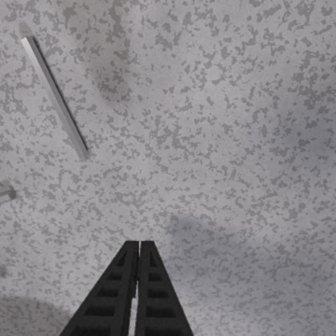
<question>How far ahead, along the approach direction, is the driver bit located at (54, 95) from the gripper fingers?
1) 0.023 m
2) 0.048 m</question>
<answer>2</answer>
